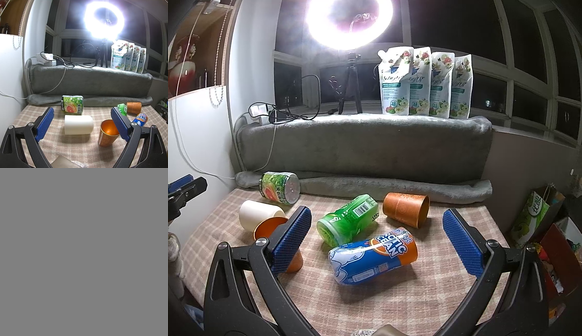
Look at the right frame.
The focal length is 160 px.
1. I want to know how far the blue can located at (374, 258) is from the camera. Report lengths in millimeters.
192 millimeters
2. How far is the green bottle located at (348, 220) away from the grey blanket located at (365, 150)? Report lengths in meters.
0.191 meters
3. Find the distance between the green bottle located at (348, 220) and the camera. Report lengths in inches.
10.5 inches
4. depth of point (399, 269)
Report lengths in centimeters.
22.2 centimeters
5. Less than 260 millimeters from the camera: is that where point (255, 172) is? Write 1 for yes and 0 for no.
0
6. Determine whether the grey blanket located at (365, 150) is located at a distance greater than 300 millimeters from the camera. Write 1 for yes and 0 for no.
1
